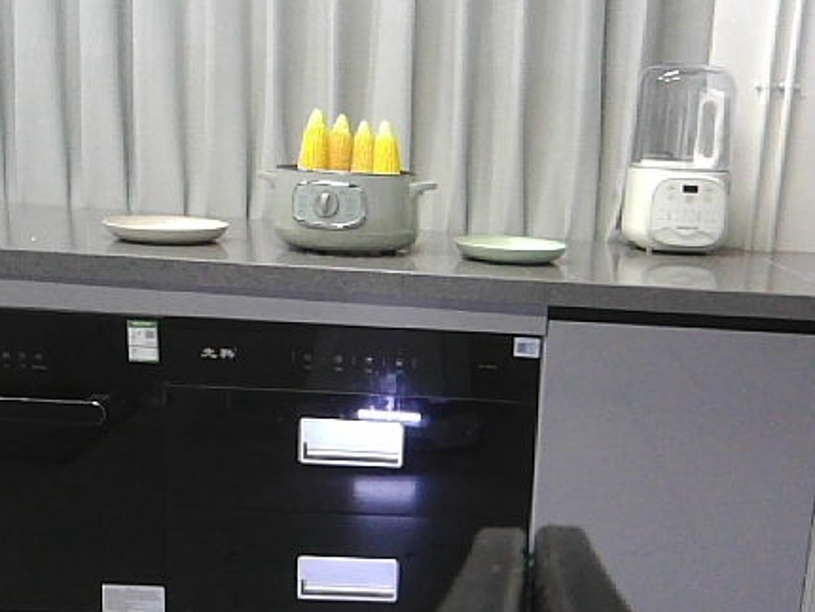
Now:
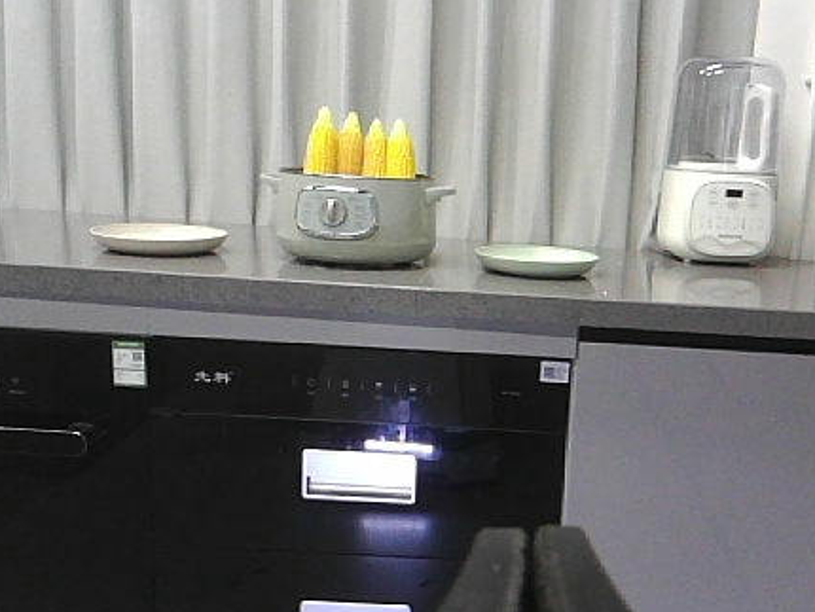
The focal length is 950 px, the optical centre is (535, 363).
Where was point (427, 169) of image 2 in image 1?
[410, 166]
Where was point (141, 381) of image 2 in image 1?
[154, 357]
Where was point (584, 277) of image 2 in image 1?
[554, 264]
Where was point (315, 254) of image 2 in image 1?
[309, 243]
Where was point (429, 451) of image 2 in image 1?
[415, 419]
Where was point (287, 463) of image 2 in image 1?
[286, 431]
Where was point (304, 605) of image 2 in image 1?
[301, 560]
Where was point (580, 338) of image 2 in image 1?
[550, 316]
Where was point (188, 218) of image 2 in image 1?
[187, 212]
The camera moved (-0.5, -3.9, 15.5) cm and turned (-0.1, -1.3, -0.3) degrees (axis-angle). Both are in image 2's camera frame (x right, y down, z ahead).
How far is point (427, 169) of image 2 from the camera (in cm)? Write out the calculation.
Match in image 1: (410, 166)
Lens distortion: small
Corrected for the turn = (410, 166) rotated by (0.1, 1.3, 0.3) degrees = (433, 164)
Parallax in x = 433 - 427 = 6 px, too small to triangulate
Estimated depth ≈ 187.8 cm
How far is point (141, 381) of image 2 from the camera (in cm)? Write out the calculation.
Match in image 1: (154, 357)
Lens distortion: small
Corrected for the turn = (154, 357) rotated by (0.1, 1.3, 0.3) degrees = (179, 353)
Parallax in x = 179 - 141 = 38 px
Pixels from centre = 179 - 535 = -356 px
Depth = (focal length × move right - pixels from centre × move ahead) / parallax = (950 × (-0.5) - (-356) × 15.5) / 38 = (-475 - (-5518)) / 38 = 5043 / 38 = 132.7 cm
